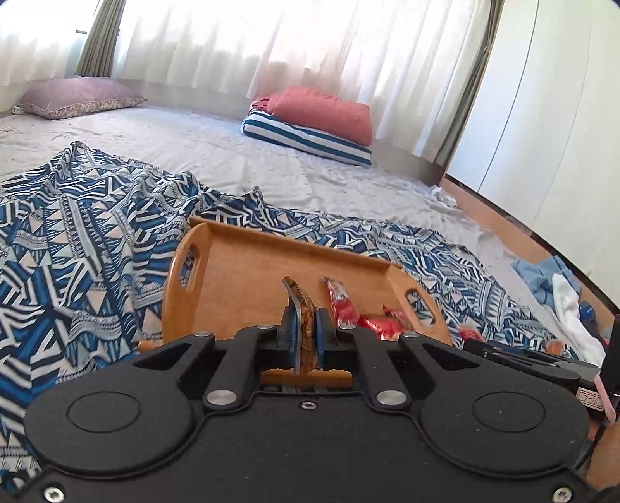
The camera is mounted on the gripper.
Tell which is farther away: the spot at pixel 140,362 or the spot at pixel 478,96.
spot at pixel 478,96

What's the depth to the spot at pixel 349,209 in m? Just the number.
0.789

How far is the spot at pixel 249,42 from me, looking through this camera in m? Just the number.
1.291

